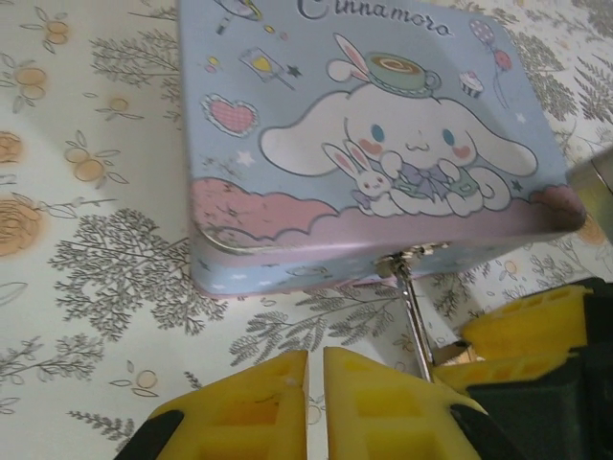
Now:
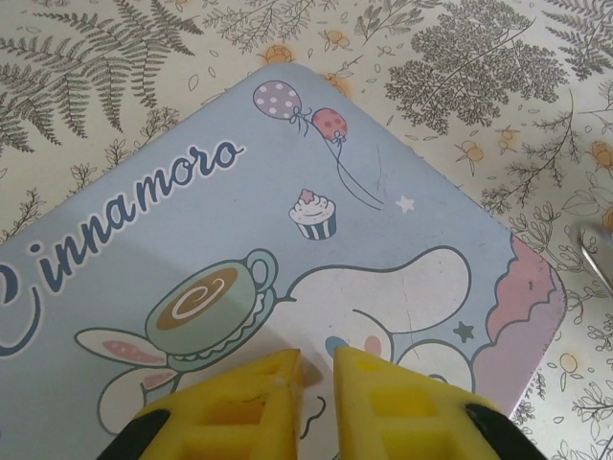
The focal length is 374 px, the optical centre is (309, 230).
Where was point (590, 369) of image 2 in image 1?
[524, 278]
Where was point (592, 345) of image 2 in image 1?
[530, 266]
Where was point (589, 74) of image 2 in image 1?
[593, 118]
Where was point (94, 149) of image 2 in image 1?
out of view
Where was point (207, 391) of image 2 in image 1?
on the gripper
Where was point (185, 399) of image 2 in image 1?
on the gripper
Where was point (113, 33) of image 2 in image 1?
out of view
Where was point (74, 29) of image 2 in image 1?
out of view
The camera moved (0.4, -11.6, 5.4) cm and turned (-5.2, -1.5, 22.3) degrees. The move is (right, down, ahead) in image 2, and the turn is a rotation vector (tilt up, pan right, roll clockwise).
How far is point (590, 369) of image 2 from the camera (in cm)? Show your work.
Same point in image 1: (524, 278)
Lens distortion: small
With the camera's turn undone = (524, 278) rotated by (5.2, 1.5, -22.3) degrees = (533, 157)
Shift in y = 157 - 369 = -212 px
Pixels from centre = 157 - 230 = -73 px
Depth = (focal length × move down - pixels from centre × move ahead) / shift = (374 × (-11.6) - (-73) × 5.4) / (-212) = (-4338.4 - (-394.2)) / (-212) = -3944.2 / (-212) = 18.6 cm
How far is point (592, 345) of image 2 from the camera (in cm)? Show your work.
Same point in image 1: (530, 266)
Lens distortion: small
With the camera's turn undone = (530, 266) rotated by (5.2, 1.5, -22.3) degrees = (535, 143)
Shift in y = 143 - 345 = -202 px
Pixels from centre = 143 - 230 = -87 px
Depth = (focal length × move down - pixels from centre × move ahead) / shift = (374 × (-11.6) - (-87) × 5.4) / (-202) = (-4338.4 - (-469.8)) / (-202) = -3868.6 / (-202) = 19.2 cm
